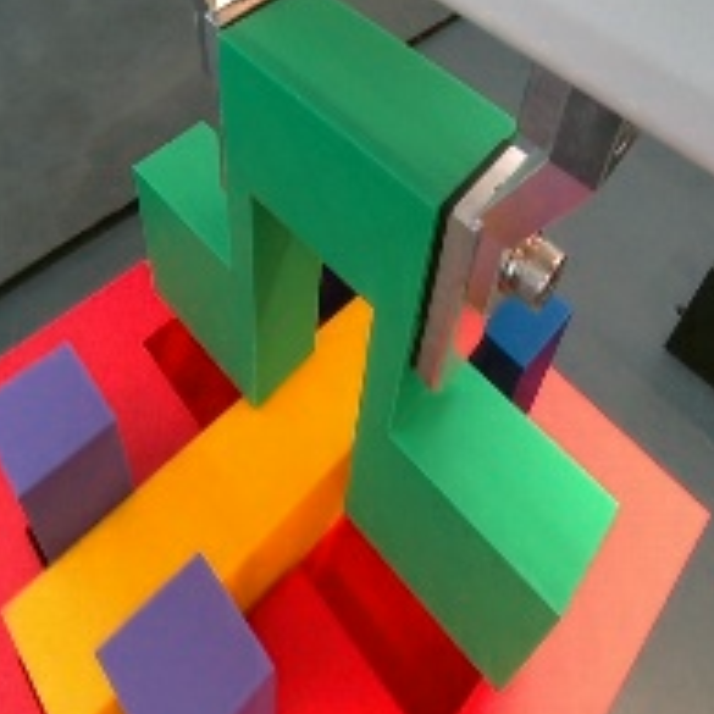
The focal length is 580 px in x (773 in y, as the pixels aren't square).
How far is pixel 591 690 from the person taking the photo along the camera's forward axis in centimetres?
19.2

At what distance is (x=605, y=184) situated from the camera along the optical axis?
1.412 ft

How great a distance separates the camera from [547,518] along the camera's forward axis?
5.71 inches

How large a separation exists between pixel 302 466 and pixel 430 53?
0.398m

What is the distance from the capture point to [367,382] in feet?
0.483

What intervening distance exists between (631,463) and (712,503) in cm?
9.3

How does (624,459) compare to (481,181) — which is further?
(624,459)

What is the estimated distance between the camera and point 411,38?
0.505 m

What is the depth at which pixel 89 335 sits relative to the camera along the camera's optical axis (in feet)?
0.785

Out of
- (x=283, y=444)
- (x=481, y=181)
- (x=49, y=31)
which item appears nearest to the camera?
(x=481, y=181)

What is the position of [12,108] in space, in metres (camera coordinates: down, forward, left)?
(-0.108, 0.314, 0.199)

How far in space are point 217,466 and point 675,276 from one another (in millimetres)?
328

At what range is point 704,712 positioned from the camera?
0.811ft

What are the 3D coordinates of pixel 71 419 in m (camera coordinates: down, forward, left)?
(0.013, 0.155, 0.081)

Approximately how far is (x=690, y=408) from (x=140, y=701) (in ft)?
1.025

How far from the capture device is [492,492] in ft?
0.482

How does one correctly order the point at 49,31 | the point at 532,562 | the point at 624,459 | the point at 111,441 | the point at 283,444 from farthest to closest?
1. the point at 49,31
2. the point at 624,459
3. the point at 283,444
4. the point at 111,441
5. the point at 532,562

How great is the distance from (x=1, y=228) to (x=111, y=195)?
6.6 centimetres

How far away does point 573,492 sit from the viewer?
0.490ft

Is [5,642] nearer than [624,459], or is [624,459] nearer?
[5,642]

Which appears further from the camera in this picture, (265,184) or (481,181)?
(265,184)

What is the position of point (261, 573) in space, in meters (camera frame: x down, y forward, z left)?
(0.053, 0.184, 0.031)

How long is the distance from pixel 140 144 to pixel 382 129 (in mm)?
290
